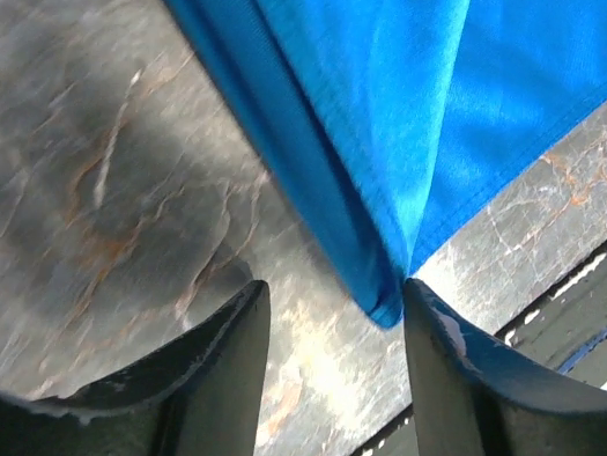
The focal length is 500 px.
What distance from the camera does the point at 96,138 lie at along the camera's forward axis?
0.117m

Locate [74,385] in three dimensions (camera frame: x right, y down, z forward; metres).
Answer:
(-0.060, 0.042, 0.136)

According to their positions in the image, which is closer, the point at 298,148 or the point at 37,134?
the point at 37,134

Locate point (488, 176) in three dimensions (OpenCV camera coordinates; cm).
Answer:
(7.0, -1.9, 18.4)

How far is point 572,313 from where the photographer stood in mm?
265

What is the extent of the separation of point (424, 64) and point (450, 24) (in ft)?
0.045

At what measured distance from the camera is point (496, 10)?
6.33 inches

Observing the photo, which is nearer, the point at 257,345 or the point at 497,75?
the point at 257,345

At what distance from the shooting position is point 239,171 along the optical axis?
5.43 inches

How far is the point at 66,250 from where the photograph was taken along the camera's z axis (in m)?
0.123

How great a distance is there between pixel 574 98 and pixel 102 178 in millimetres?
179

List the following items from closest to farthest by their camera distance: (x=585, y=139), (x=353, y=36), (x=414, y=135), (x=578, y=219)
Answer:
(x=353, y=36)
(x=414, y=135)
(x=585, y=139)
(x=578, y=219)

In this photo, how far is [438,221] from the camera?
0.180 m

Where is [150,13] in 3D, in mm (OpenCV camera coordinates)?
(-34, -48, 114)

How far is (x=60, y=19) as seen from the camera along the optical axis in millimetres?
106

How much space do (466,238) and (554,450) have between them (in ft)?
0.516

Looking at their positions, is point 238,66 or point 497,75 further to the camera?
point 497,75

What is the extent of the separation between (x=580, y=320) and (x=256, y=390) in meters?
0.227

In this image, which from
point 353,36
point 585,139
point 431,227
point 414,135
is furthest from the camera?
point 585,139

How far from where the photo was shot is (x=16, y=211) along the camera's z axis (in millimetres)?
115

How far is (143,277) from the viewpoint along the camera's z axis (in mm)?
135

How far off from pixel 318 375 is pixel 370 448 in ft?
0.192

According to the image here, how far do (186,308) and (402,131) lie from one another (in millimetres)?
83
